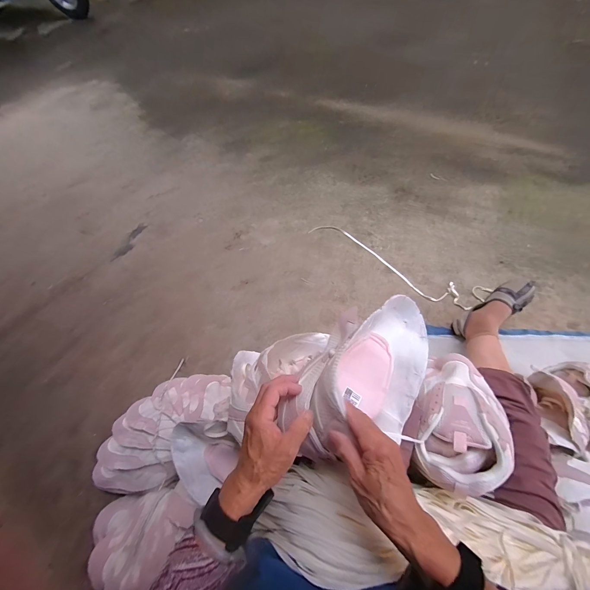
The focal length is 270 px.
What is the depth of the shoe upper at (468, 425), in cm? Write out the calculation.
Endpoints: (463, 355), (463, 495)
True size ≈ 22.6 cm
Apparent size = 495 - 355 = 140 px
Distance from the camera = focal length · true size / apparent size = 270 · 22.6 / 140 = 43.6 cm
